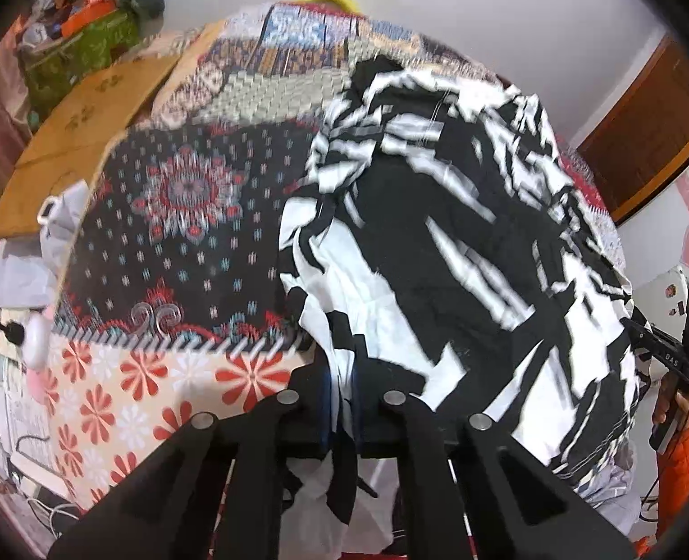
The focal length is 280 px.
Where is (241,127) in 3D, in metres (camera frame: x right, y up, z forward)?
(-0.115, 0.169, 0.259)

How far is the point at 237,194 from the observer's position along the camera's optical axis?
0.21 metres

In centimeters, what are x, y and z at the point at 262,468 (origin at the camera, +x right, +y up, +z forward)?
(-1.8, -4.3, 5.0)

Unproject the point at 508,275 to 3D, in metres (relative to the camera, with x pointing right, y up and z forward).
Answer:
(0.111, 0.003, 0.164)

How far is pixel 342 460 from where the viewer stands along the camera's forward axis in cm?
8.8

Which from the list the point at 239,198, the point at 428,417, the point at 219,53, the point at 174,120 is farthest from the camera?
the point at 219,53

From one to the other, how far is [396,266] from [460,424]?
0.10 metres

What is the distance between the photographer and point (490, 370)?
13.6cm

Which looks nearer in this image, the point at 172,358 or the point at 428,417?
the point at 428,417

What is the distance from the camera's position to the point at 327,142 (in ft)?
0.69

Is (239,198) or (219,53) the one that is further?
(219,53)

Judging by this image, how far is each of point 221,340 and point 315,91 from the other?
0.35m

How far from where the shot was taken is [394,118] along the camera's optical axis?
0.785 feet

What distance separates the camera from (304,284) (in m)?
0.14

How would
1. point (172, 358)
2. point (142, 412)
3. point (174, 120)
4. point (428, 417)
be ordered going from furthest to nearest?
point (174, 120) → point (172, 358) → point (142, 412) → point (428, 417)

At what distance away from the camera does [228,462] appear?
0.06 m

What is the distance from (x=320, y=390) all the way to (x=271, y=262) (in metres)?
0.13

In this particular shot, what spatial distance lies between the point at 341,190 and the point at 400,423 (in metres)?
0.16

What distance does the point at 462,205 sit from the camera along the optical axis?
0.19 metres

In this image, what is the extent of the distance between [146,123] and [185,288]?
9.19 inches

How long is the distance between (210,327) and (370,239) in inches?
4.50

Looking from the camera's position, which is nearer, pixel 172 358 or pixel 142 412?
pixel 142 412

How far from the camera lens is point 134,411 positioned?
10.9 centimetres
